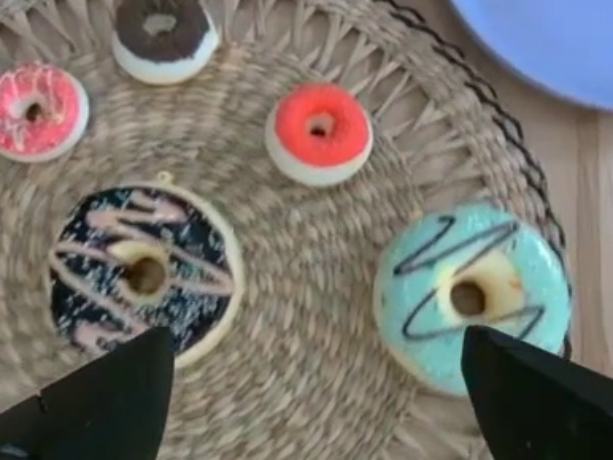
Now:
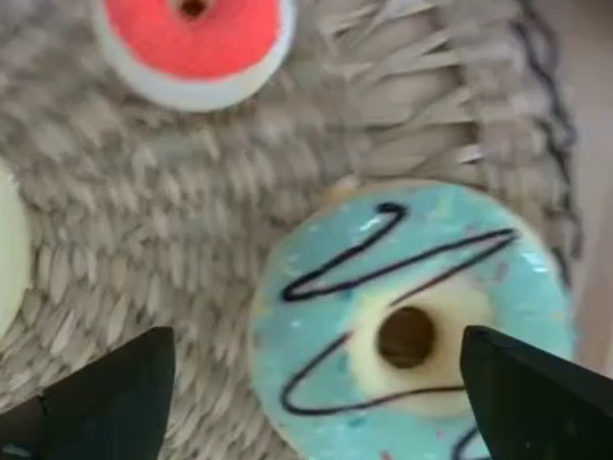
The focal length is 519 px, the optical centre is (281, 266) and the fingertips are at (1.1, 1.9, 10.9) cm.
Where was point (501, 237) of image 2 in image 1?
[511, 225]
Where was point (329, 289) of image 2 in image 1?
[420, 265]
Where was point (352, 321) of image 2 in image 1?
[437, 281]
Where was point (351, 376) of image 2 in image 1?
[441, 314]
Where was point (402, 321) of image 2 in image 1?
[462, 298]
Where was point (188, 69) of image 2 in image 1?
[322, 162]
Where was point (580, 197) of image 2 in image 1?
[557, 211]
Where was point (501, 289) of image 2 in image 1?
[517, 254]
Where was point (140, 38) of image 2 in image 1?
[295, 148]
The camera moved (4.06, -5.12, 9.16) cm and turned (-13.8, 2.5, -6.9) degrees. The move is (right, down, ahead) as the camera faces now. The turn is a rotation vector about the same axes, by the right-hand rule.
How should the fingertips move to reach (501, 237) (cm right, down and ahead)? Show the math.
Same point in image 1: (511, 225)
Lens distortion: small
Corrected for the turn = (511, 225) rotated by (13.8, -2.5, 6.9) degrees = (504, 125)
Disparity in y = 125 - 237 = -112 px
Pixels from centre = 125 - 266 = -141 px
Depth = (focal length · move down - pixels from centre · move ahead) / disparity = (519 · (-5.12) - (-141) · 9.16) / (-112) = (-2657.28 - (-1291.56)) / (-112) = -1365.72 / (-112) = 12.2 cm
Right of the camera = (x - centre x) · depth / focal length = (501 - 281) · 12.2 / 519 = 5.2 cm
Down from the camera = (y - centre y) · depth / focal length = (237 - 266) · 12.2 / 519 = -0.7 cm
From the fingertips = (right, down, depth) - fingertips = (5.2, -0.7, 12.2) - (1.1, 1.9, 10.9) = (4.1, -2.6, 1.3) cm
Between the fingers? no
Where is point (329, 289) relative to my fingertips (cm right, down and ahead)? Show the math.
Same point in image 1: (420, 265)
Lens distortion: small
Corrected for the turn = (420, 265) rotated by (13.8, -2.5, 6.9) degrees = (406, 154)
Disparity in y = 154 - 289 = -135 px
Pixels from centre = 154 - 266 = -112 px
Depth = (focal length · move down - pixels from centre · move ahead) / disparity = (519 · (-5.12) - (-112) · 9.16) / (-135) = (-2657.28 - (-1025.92)) / (-135) = -1631.36 / (-135) = 12.1 cm
Right of the camera = (x - centre x) · depth / focal length = (329 - 281) · 12.1 / 519 = 1.1 cm
Down from the camera = (y - centre y) · depth / focal length = (289 - 266) · 12.1 / 519 = 0.5 cm
From the fingertips = (right, down, depth) - fingertips = (1.1, 0.5, 12.1) - (1.1, 1.9, 10.9) = (0.0, -1.4, 1.2) cm
Between the fingers? no
